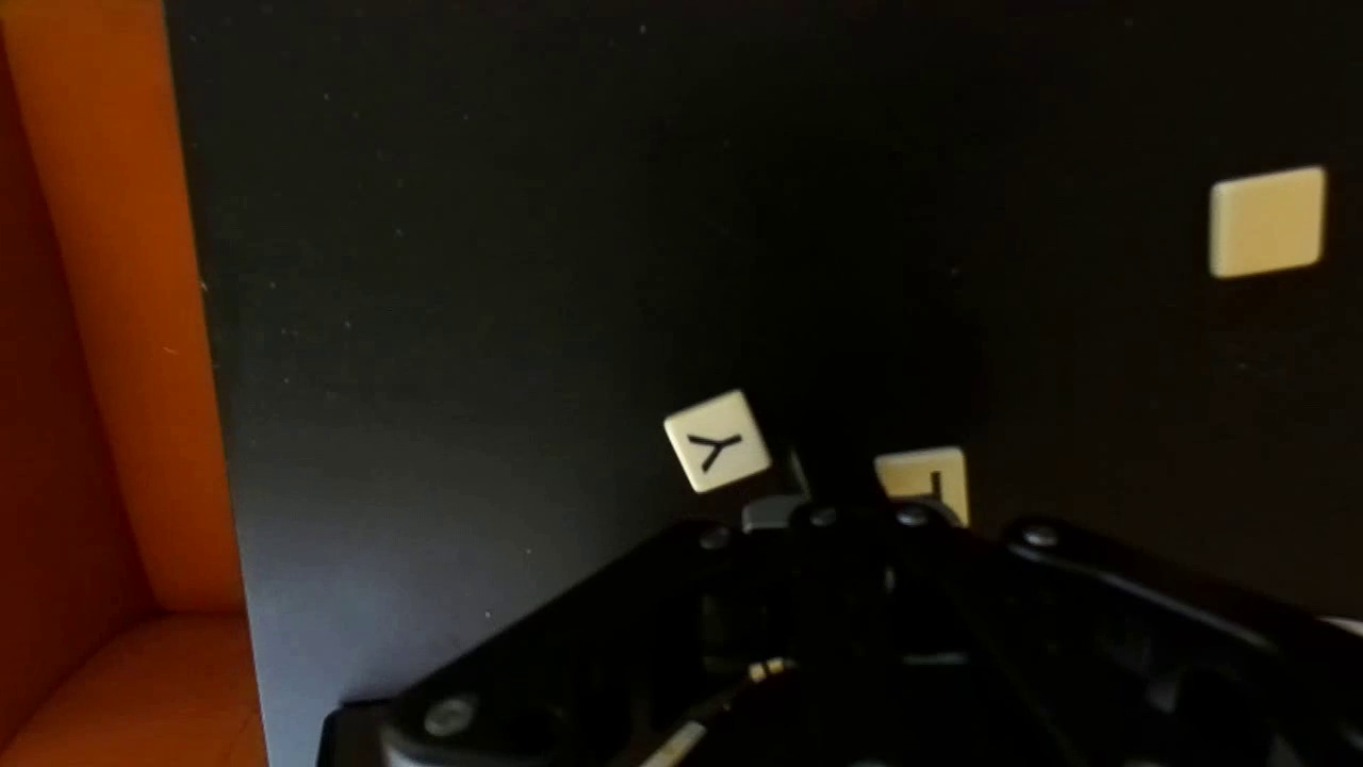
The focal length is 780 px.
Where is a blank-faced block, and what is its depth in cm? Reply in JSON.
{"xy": [1268, 221], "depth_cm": 15.5}
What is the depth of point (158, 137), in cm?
60.0
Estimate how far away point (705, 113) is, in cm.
15.6
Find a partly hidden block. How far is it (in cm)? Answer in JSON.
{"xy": [924, 478], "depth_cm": 17.6}
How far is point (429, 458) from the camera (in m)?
0.184
